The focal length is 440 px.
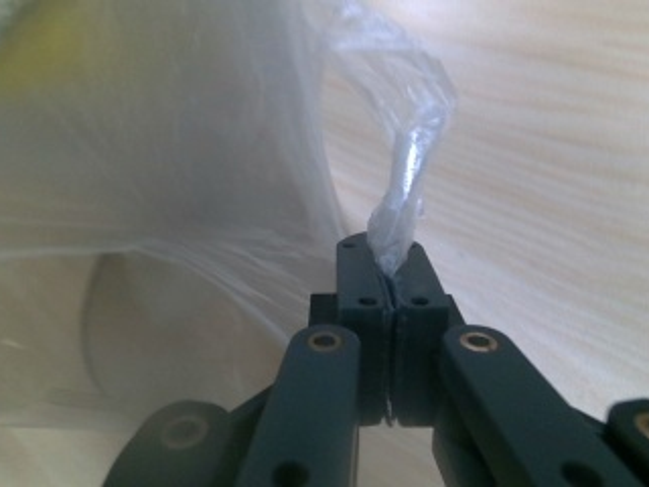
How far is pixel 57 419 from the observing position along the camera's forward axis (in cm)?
20.2

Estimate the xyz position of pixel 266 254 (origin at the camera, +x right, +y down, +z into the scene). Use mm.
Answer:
(-26, 5, 203)

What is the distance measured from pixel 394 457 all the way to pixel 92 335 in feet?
0.49

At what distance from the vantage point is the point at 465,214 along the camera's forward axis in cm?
19.9

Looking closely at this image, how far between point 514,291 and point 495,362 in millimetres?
120

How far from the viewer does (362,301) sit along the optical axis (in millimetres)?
84

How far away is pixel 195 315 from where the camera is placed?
7.95 inches

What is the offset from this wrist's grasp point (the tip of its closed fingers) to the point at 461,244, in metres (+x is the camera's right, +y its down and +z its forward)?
(0.048, -0.006, 0.080)

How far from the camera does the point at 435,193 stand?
0.21 metres

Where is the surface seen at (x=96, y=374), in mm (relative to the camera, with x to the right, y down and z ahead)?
(-104, 60, 203)

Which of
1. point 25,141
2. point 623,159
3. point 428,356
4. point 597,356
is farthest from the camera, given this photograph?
point 25,141

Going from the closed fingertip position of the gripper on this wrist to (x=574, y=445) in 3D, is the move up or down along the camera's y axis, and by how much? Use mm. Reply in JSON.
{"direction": "down", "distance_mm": 17}

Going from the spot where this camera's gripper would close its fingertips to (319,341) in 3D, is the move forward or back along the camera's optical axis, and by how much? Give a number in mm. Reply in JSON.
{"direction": "back", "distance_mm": 38}

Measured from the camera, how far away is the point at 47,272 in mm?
238

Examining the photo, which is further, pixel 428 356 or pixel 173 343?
pixel 173 343

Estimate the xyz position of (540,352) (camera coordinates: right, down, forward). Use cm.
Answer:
(8.1, 4.1, 16.2)

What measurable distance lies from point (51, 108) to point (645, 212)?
312mm

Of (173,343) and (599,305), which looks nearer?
(599,305)

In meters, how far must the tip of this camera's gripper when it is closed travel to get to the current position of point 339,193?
0.12

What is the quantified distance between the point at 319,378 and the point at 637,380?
0.468 ft

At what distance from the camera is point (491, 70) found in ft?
0.77

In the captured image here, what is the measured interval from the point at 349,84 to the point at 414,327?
0.19 metres

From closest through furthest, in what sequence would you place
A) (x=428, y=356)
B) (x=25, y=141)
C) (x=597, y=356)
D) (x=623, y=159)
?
(x=428, y=356) < (x=597, y=356) < (x=623, y=159) < (x=25, y=141)

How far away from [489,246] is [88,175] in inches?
8.58

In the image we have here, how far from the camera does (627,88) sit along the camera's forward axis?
0.21m

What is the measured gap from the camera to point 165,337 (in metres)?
0.20

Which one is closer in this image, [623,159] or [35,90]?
[623,159]
